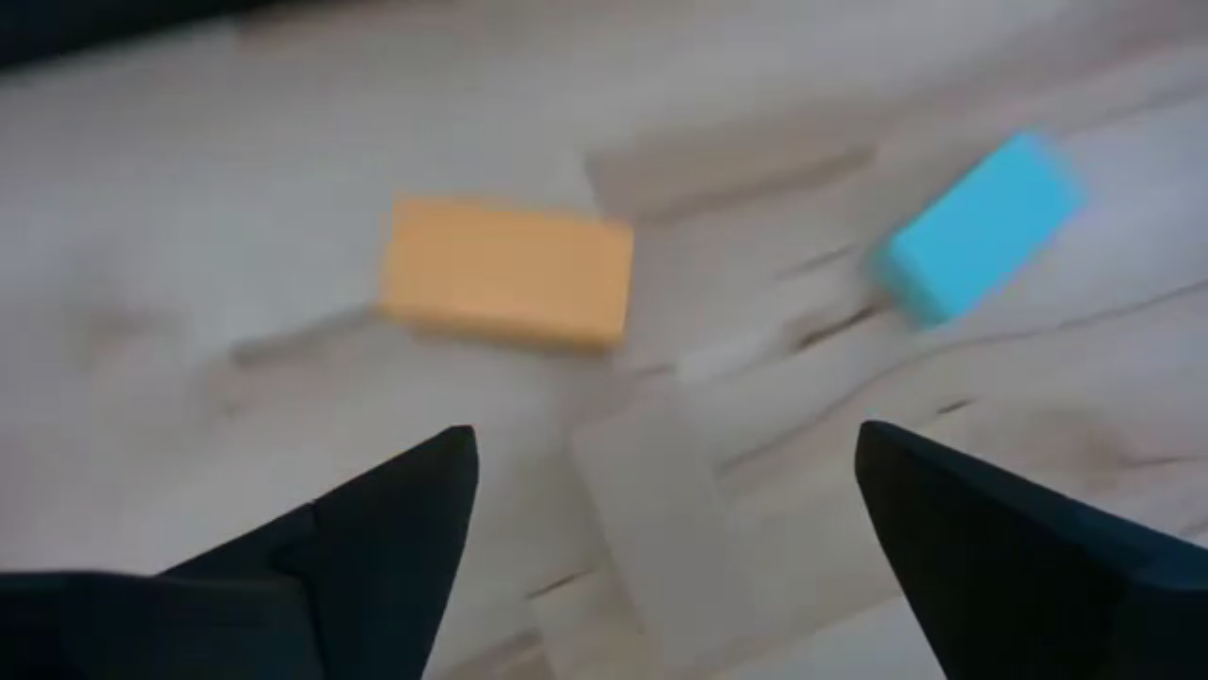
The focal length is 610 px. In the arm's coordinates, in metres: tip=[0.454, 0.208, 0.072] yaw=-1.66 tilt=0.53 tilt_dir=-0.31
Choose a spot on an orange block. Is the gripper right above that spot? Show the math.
Orange block: pixel (501, 272)
Going straight down, the gripper lands at: (615, 453)
Gap right in the picture ≈ -0.033 m
Gap up in the picture ≈ 0.044 m
Picture right, in the arm's axes = (cos(yaw), sin(yaw)) = (cos(-1.66), sin(-1.66)) = (-0.089, -0.996)
Picture up, in the arm's axes = (-sin(yaw), cos(yaw)) = (0.996, -0.089)
Move = gap right × picture right + gap up × picture up = -0.033 × (-0.089, -0.996) + 0.044 × (0.996, -0.089) = (0.047, 0.029) m
New position = tip + move = (0.454, 0.208) + (0.047, 0.029) = (0.501, 0.237) m
Distance to move = √(0.047² + 0.029²) = 0.055 m
Lined up (within 0.02 m)? 0.055 ≥ 0.02, so no
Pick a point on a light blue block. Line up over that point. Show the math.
Light blue block: pixel (950, 257)
Going straight down, the gripper lands at: (615, 453)
Gap right in the picture ≈ 0.097 m
Gap up in the picture ≈ 0.057 m
Picture right, in the arm's axes = (cos(yaw), sin(yaw)) = (cos(-1.66), sin(-1.66)) = (-0.089, -0.996)
Picture up, in the arm's axes = (-sin(yaw), cos(yaw)) = (0.996, -0.089)
Move = gap right × picture right + gap up × picture up = 0.097 × (-0.089, -0.996) + 0.057 × (0.996, -0.089) = (0.048, -0.102) m
New position = tip + move = (0.454, 0.208) + (0.048, -0.102) = (0.502, 0.106) m
Distance to move = √(0.048² + (-0.102)²) = 0.113 m
Already lined up (within 0.02 m)? 0.113 ≥ 0.02, so no
